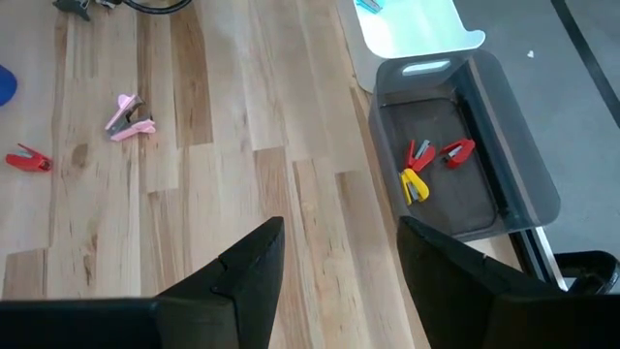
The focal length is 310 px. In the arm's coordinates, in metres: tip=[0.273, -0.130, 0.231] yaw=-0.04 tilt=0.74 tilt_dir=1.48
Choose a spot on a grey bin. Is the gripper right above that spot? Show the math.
Grey bin: at (494, 198)
Going straight down, the gripper lands at: (315, 274)
Gap right in the image ≈ 0.209 m
Gap up in the image ≈ 0.085 m
Image right, in the arm's axes = (cos(yaw), sin(yaw)) = (cos(-0.04), sin(-0.04)) = (0.999, -0.040)
Image up, in the arm's axes = (-sin(yaw), cos(yaw)) = (0.040, 0.999)
Move = gap right × image right + gap up × image up = 0.209 × (0.999, -0.040) + 0.085 × (0.040, 0.999) = (0.212, 0.077) m
New position = tip + move = (0.273, -0.130) + (0.212, 0.077) = (0.485, -0.053) m
Distance to move = √(0.212² + 0.077²) = 0.226 m
Lined up (within 0.02 m)? 0.226 ≥ 0.02, so no
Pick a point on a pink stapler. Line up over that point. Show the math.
Pink stapler: at (123, 126)
Going straight down, the gripper lands at: (315, 274)
Gap right in the image ≈ -0.226 m
Gap up in the image ≈ 0.160 m
Image right, in the arm's axes = (cos(yaw), sin(yaw)) = (cos(-0.04), sin(-0.04)) = (0.999, -0.040)
Image up, in the arm's axes = (-sin(yaw), cos(yaw)) = (0.040, 0.999)
Move = gap right × image right + gap up × image up = -0.226 × (0.999, -0.040) + 0.160 × (0.040, 0.999) = (-0.219, 0.169) m
New position = tip + move = (0.273, -0.130) + (-0.219, 0.169) = (0.054, 0.039) m
Distance to move = √((-0.219)² + 0.169²) = 0.277 m
Lined up before the move (within 0.02 m)? 0.277 ≥ 0.02, so no
